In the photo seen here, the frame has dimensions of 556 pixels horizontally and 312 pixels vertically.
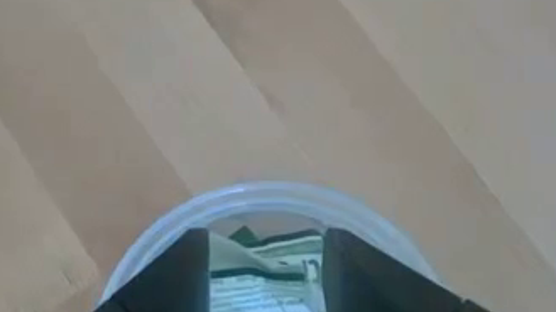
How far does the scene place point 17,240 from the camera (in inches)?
8.08

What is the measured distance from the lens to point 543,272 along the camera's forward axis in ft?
0.70

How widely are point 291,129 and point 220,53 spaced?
4.2 cm

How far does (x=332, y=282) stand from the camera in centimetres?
9.9

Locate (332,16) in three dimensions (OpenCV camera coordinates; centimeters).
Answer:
(2.1, -5.6, 22.4)

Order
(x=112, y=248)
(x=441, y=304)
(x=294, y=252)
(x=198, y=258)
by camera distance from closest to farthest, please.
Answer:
(x=441, y=304) → (x=198, y=258) → (x=294, y=252) → (x=112, y=248)

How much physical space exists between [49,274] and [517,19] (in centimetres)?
20.8

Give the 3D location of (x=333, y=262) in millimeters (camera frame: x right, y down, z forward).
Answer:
(9, 19, 98)

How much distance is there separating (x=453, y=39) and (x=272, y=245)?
111 mm

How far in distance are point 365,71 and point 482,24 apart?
0.160 feet

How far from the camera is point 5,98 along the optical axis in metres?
0.21

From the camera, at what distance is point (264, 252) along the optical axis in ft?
0.59

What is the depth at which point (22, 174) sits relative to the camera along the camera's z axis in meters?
0.21

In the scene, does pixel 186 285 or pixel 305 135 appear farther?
pixel 305 135

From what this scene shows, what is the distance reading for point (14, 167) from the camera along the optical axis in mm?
209

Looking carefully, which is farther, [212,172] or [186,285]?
[212,172]

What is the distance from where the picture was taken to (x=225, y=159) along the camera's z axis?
0.21 m
